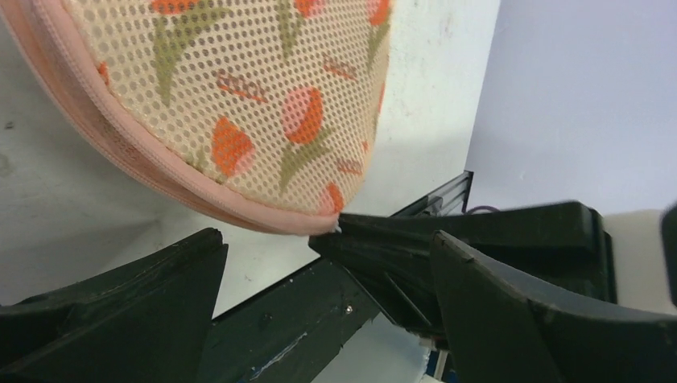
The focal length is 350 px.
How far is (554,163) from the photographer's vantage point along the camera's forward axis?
64.3cm

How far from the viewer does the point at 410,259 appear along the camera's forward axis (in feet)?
0.531

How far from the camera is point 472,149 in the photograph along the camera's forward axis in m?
0.721

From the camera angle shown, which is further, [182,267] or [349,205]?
[349,205]

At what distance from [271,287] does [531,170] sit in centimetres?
59.8

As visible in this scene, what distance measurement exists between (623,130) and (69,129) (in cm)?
73.5

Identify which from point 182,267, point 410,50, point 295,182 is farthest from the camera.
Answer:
point 410,50

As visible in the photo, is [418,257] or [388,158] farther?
[388,158]

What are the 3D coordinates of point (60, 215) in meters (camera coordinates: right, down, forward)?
(-0.103, 0.009, 0.127)

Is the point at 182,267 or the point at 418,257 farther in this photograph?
the point at 418,257

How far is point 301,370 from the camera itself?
1.034 feet

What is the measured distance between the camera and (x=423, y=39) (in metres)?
0.363

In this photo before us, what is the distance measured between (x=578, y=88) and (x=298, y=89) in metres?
0.646

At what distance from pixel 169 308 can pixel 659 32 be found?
747 millimetres

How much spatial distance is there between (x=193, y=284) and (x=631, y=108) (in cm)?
71.5

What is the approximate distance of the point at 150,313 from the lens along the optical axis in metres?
0.090

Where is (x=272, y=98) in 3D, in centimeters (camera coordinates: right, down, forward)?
(-2.4, -3.4, 12.9)

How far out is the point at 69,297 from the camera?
0.241 ft

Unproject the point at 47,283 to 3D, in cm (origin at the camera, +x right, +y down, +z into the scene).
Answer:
(-10.9, 3.5, 12.9)

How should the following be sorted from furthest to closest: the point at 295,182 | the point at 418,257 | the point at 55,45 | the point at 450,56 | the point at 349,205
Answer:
1. the point at 450,56
2. the point at 349,205
3. the point at 418,257
4. the point at 295,182
5. the point at 55,45

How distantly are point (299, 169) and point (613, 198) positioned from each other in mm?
678

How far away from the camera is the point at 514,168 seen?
2.237 feet

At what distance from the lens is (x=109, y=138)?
9.3 cm
